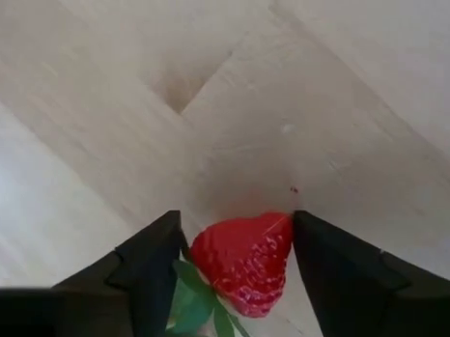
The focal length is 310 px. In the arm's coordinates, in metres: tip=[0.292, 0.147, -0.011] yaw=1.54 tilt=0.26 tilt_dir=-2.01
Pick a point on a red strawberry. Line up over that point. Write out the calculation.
Red strawberry: pixel (243, 261)
Where the gripper would land: (241, 225)
Offset right in the image ≈ 0.004 m
Offset up in the image ≈ -0.002 m
Image right, in the arm's axes = (cos(yaw), sin(yaw)) = (cos(1.54), sin(1.54)) = (0.031, 1.000)
Image up, in the arm's axes = (-sin(yaw), cos(yaw)) = (-1.000, 0.031)
Move = offset right · image right + offset up · image up = 0.004 · (0.031, 1.000) + (-0.002) · (-1.000, 0.031) = (0.002, 0.004) m
New position = tip + move = (0.292, 0.147) + (0.002, 0.004) = (0.294, 0.151) m
Length of the move = √(0.002² + 0.004²) = 0.004 m
Lined up to begin with (within 0.02 m)? 0.004 < 0.02, so yes
